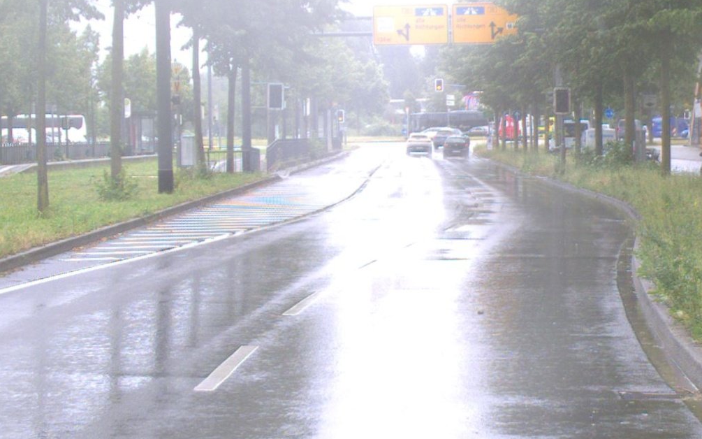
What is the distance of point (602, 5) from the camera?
68999mm

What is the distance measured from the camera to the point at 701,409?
17000 mm

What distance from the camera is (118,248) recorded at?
99.4 ft

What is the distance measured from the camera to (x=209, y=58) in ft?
246

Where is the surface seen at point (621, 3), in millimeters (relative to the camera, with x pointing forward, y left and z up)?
(68487, -7772, 6158)

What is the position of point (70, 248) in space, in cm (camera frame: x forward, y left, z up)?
(2917, 339, -35)

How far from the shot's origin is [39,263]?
26.3 m

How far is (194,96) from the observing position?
74832mm

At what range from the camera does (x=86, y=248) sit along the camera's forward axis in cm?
2979

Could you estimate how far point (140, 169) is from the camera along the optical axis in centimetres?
4782

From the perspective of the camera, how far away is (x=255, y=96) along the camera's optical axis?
7795cm

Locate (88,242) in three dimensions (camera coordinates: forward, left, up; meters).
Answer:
(30.54, 3.33, -0.28)

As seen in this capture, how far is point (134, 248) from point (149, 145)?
17.7m
